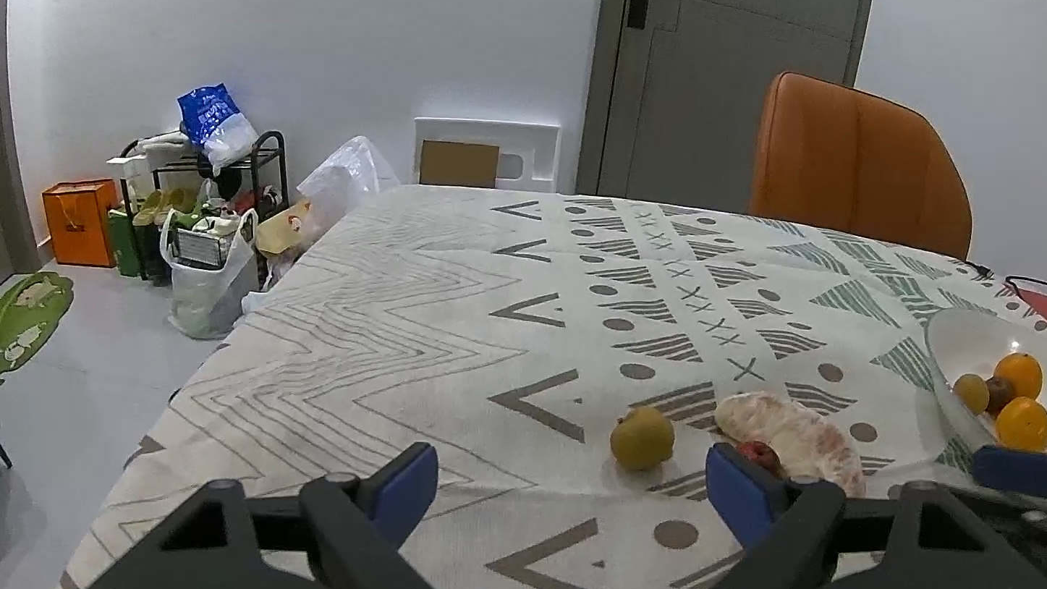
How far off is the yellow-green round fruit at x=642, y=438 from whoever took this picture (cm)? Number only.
22.0

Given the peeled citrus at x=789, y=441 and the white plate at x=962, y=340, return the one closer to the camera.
peeled citrus

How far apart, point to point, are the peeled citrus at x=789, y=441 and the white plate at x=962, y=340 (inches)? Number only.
8.0

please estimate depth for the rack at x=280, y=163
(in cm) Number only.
155.7

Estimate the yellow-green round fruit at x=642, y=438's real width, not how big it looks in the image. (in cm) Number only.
2.8

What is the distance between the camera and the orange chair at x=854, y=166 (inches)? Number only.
30.2

